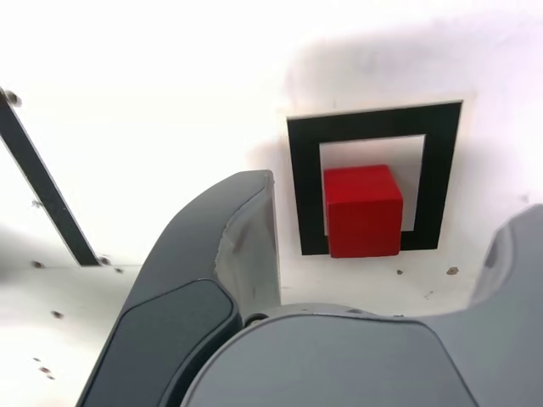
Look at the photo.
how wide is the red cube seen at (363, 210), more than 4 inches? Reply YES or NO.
NO
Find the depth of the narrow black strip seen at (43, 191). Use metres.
0.240 metres
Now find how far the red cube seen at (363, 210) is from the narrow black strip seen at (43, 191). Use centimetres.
22.5 centimetres
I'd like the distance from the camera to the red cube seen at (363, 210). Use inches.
7.1 inches
